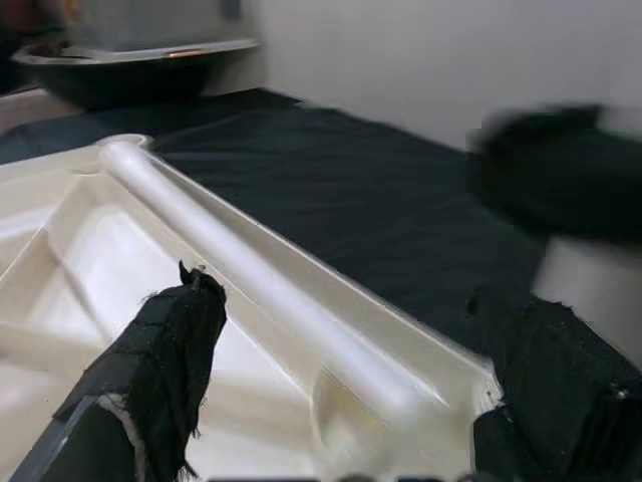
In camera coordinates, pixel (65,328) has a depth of 24.9 cm.
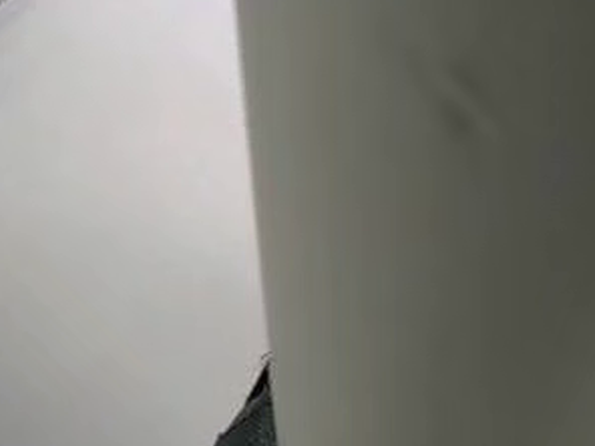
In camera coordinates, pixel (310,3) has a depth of 4.8 cm.
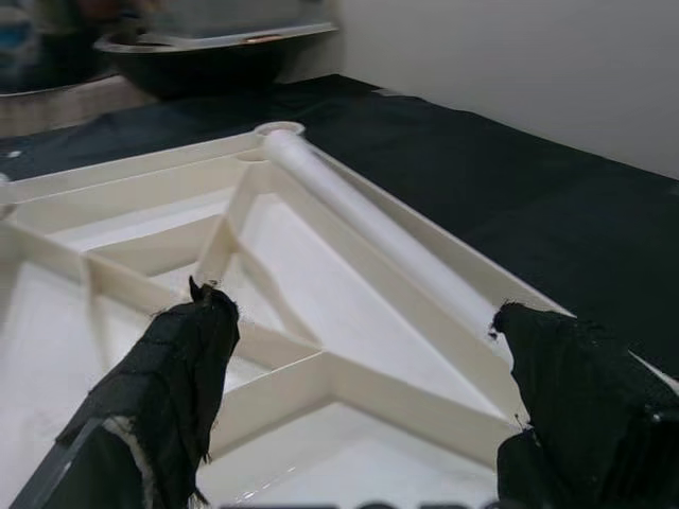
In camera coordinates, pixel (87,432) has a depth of 5.6 cm.
